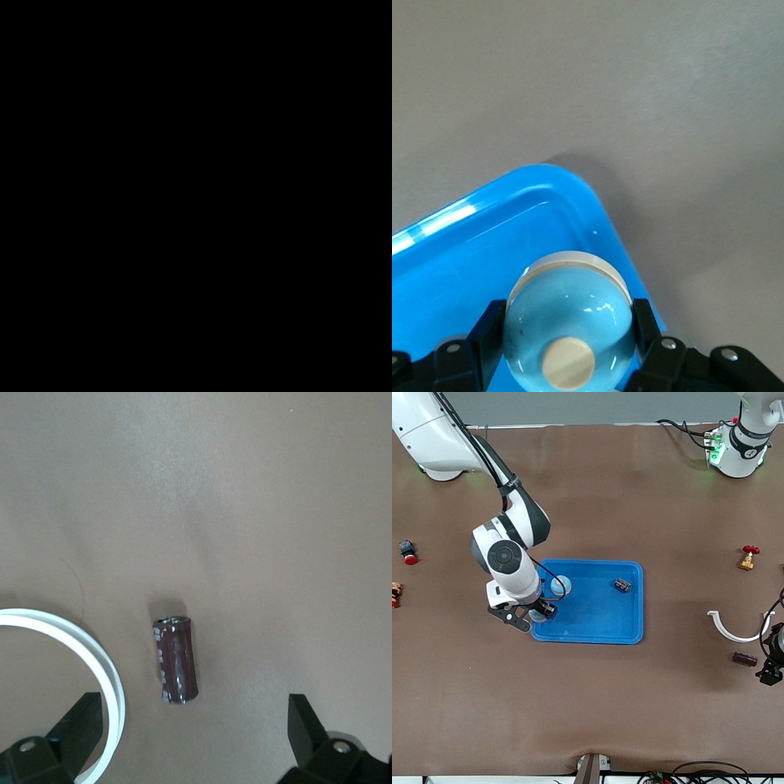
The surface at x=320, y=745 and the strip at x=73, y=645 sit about 0.187 meters from each other.
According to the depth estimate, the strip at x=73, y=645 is 0.237 meters from the camera.
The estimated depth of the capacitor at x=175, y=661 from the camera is 0.235 meters.
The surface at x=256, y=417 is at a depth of 0.240 meters.
